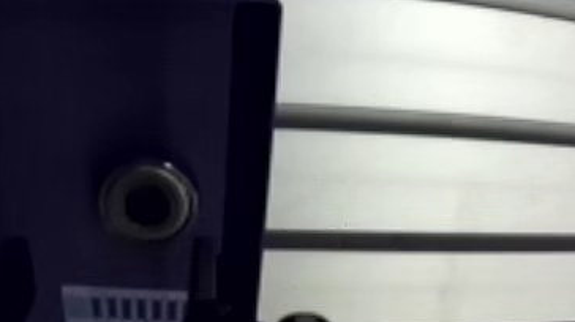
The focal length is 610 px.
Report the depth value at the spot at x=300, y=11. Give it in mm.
197 mm

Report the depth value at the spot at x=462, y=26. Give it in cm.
20.4 cm

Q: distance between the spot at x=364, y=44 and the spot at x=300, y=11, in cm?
2.5 cm

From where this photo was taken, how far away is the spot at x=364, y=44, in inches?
8.0 in

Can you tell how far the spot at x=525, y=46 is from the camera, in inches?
8.2 in

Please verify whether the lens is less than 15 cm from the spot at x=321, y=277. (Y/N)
N

